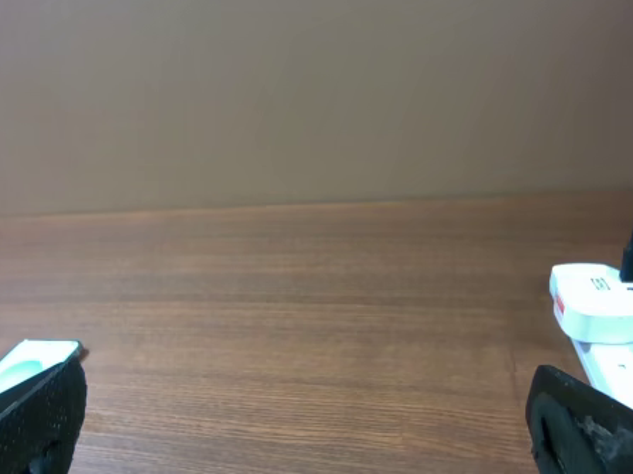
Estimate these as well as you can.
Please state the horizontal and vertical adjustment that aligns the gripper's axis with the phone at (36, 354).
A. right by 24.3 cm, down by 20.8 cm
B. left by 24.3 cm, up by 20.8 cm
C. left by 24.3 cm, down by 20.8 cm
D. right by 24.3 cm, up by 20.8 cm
C

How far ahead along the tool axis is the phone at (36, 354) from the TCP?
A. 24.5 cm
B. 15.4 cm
A

